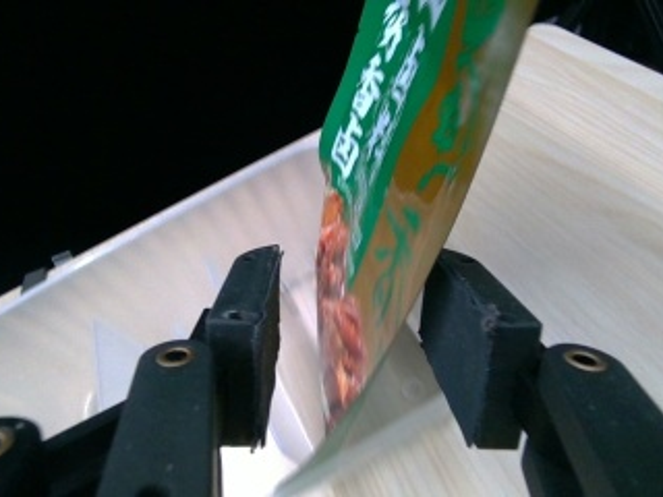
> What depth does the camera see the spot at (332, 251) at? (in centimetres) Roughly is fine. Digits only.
21
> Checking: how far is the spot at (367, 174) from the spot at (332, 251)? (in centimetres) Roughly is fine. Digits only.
5
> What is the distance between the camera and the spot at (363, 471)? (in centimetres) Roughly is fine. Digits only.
23
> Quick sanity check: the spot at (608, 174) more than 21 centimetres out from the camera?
yes
